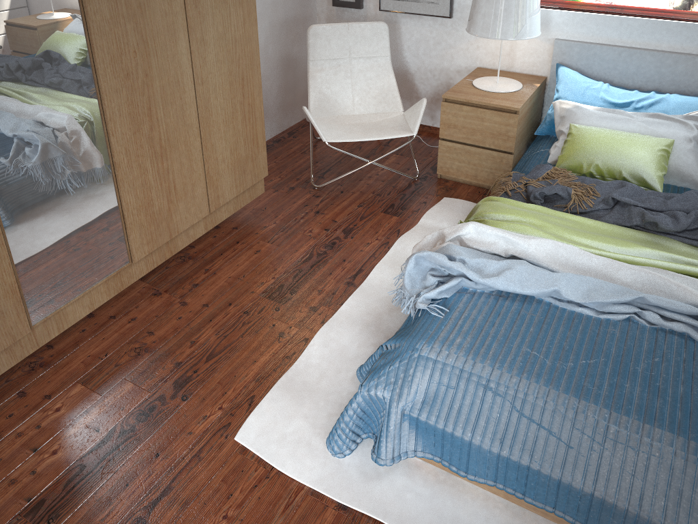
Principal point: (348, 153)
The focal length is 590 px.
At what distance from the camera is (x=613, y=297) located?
75.4 inches

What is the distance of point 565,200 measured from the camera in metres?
2.51

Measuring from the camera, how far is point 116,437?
188 centimetres

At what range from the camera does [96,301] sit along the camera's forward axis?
7.40ft

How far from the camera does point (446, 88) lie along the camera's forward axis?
3.93m

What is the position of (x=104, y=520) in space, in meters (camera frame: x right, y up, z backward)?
(-0.67, -1.01, -1.64)

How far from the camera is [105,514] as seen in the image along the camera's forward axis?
5.42ft

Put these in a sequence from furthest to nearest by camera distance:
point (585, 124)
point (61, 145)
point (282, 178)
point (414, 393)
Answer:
point (282, 178) → point (585, 124) → point (61, 145) → point (414, 393)

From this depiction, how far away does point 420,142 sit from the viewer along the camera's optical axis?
3.96 meters

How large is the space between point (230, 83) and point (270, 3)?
1.27 metres

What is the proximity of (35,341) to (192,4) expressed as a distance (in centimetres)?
135

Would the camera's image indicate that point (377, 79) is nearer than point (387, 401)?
No

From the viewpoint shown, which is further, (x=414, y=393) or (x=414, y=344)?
(x=414, y=344)

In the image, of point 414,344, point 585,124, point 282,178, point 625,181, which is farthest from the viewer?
point 282,178

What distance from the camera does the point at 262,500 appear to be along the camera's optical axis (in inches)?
66.4

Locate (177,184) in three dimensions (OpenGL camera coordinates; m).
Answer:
(-0.71, -0.13, -2.46)

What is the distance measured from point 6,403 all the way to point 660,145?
2823 mm

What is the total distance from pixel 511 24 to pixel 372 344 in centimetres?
180

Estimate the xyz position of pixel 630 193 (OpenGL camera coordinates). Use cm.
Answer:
(115, -16, -242)

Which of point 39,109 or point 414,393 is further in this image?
point 39,109

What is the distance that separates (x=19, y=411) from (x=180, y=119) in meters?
1.16

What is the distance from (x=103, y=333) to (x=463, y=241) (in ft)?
4.69

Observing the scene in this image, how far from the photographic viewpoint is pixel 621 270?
80.5 inches
